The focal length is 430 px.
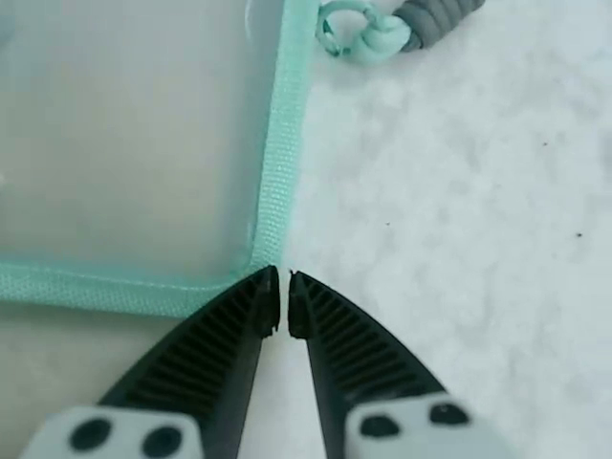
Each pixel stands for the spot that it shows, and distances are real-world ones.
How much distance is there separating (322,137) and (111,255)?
0.078 meters

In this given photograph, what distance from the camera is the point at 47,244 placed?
0.448ft

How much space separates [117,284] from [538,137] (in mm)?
147

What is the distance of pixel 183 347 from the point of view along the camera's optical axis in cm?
9.6

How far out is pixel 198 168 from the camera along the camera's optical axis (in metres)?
0.143

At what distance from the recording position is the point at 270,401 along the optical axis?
134 millimetres

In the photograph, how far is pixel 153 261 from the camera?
13.8 centimetres

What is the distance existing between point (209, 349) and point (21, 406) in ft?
0.255

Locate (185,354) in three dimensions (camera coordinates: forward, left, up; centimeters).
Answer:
(9.5, 2.9, -2.7)

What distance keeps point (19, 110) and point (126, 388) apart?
10.8 centimetres

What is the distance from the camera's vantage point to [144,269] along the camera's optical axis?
138mm

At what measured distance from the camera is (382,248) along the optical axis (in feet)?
0.463

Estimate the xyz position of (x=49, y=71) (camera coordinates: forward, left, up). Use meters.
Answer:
(0.143, 0.088, 0.053)

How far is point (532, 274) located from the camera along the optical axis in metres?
0.144

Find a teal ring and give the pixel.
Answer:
(343, 27)
